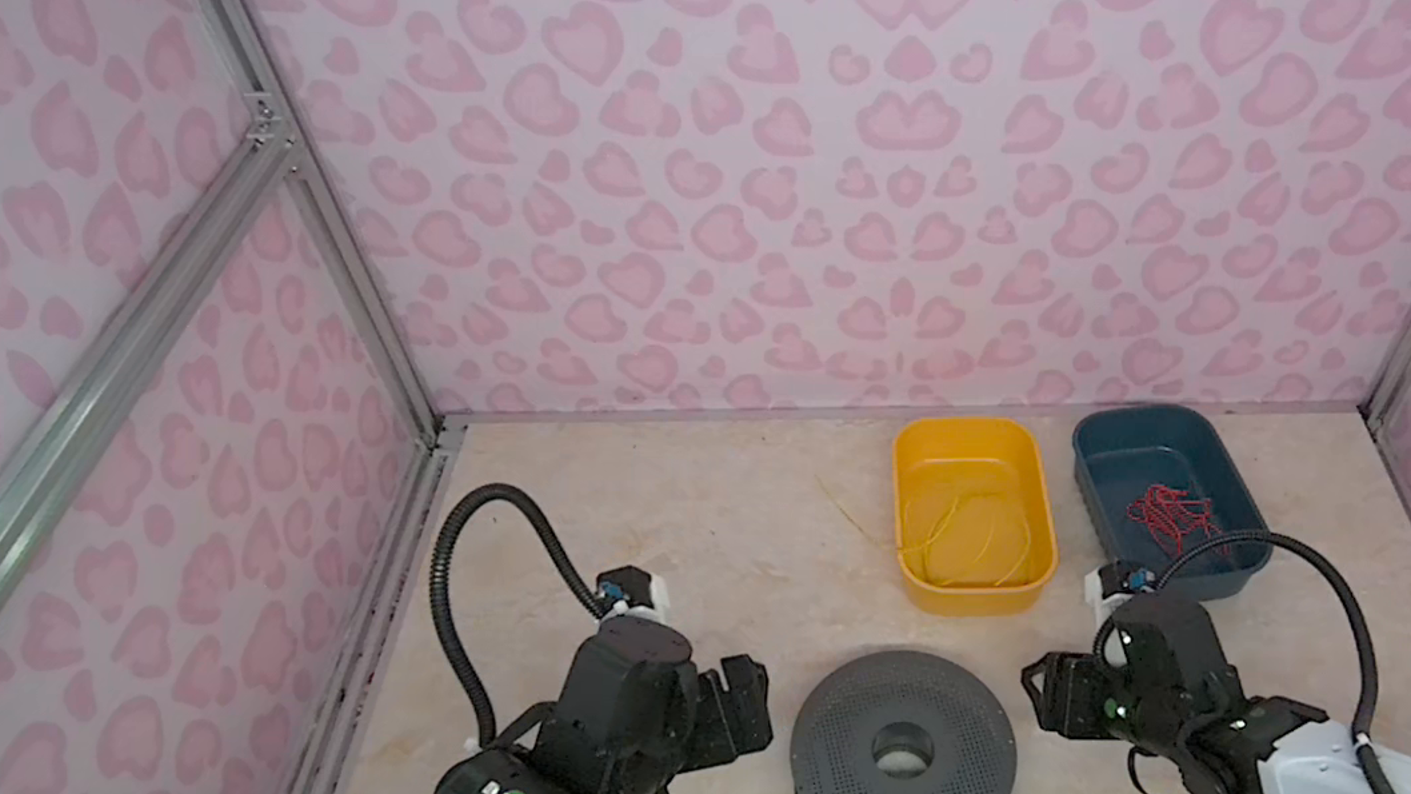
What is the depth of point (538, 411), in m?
1.260
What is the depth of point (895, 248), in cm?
109.5
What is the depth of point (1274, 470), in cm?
120.2
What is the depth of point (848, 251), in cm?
109.4
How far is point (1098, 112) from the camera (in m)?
0.982
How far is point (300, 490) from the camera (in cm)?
102.1
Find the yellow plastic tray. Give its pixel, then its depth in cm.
(975, 518), 108.6 cm
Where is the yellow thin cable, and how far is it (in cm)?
(951, 577), 101.0 cm
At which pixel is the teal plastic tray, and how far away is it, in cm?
(1159, 489), 109.1 cm
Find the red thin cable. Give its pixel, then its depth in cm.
(1176, 518), 110.0 cm
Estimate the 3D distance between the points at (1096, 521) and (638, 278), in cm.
58.4
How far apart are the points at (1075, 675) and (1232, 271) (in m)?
0.562
